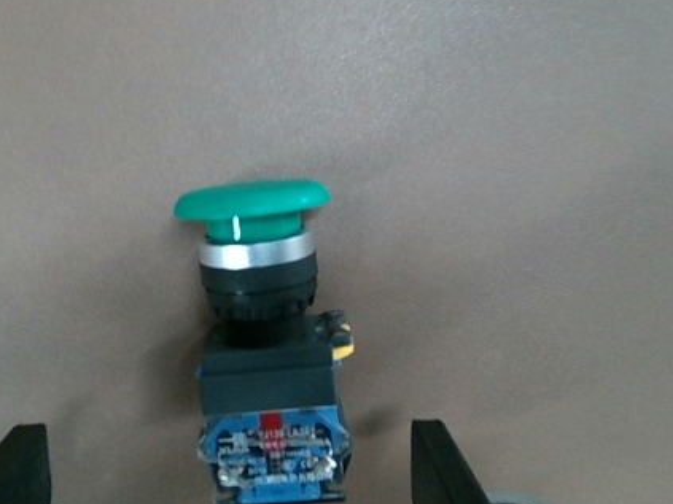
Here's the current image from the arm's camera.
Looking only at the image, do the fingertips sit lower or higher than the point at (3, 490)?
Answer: higher
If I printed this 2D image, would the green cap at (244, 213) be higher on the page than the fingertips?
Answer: yes
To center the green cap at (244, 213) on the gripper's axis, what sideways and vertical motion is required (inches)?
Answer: 0.2 in right; 2.4 in up
